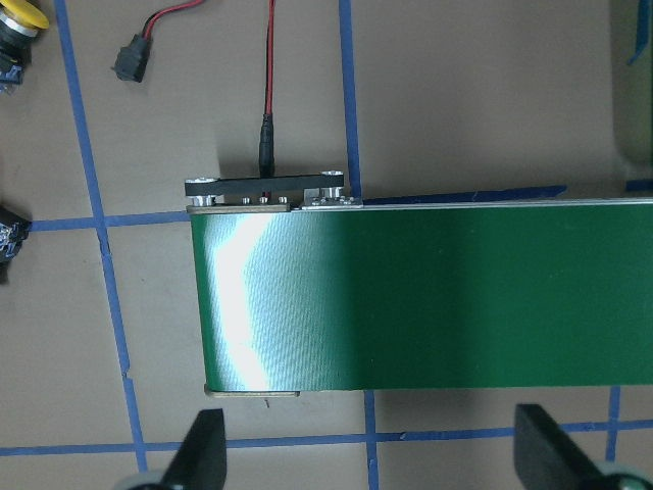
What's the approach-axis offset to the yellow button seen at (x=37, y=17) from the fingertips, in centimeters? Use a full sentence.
The axial distance from the jaws to the yellow button seen at (x=37, y=17) is 24.6 cm.
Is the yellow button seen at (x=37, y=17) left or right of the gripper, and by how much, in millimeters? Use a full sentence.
Lining my fingers up with the yellow button seen at (x=37, y=17) takes a sideways move of 252 mm left.
